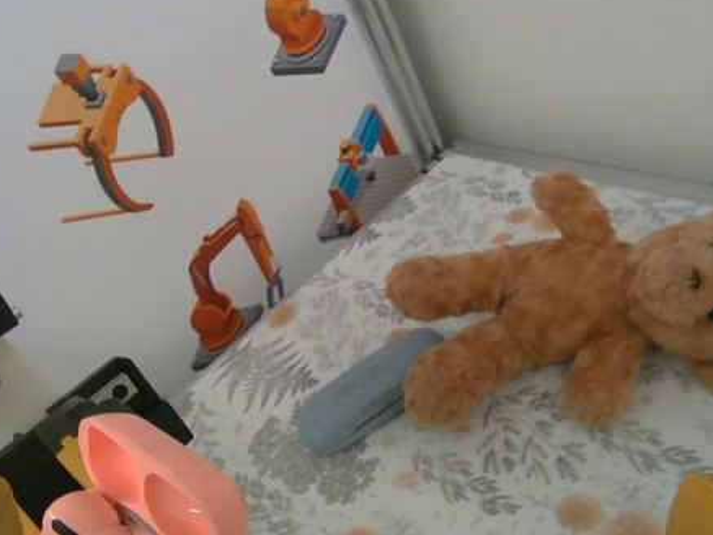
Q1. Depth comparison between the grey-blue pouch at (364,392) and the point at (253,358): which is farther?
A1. point at (253,358)

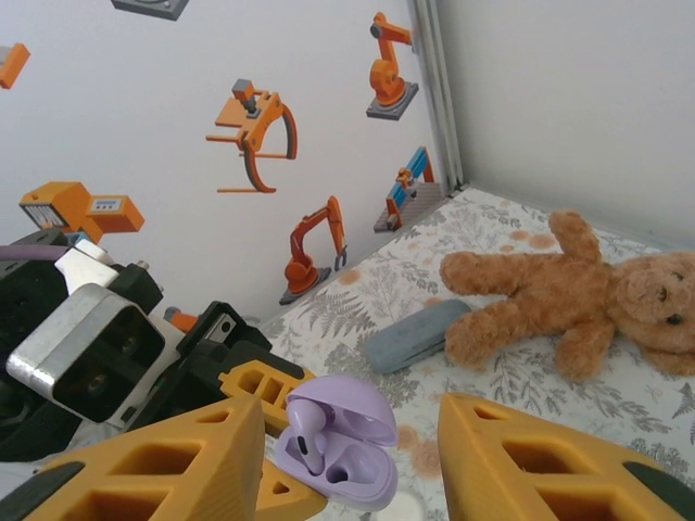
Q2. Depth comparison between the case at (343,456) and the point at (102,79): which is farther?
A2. point at (102,79)

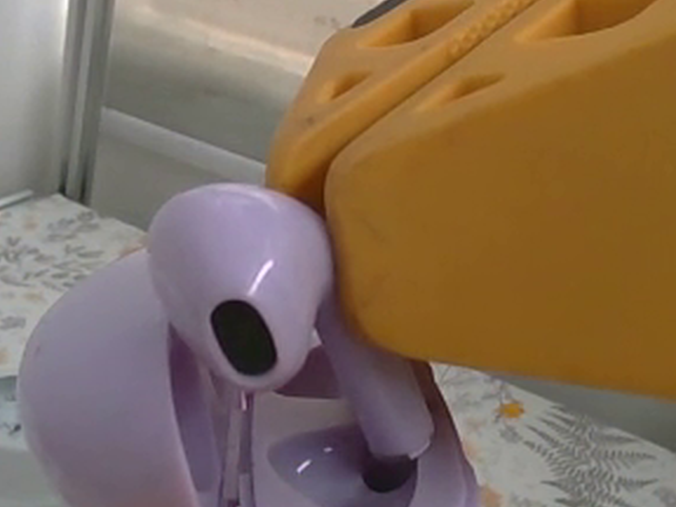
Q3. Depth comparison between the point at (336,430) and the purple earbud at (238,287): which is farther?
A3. point at (336,430)

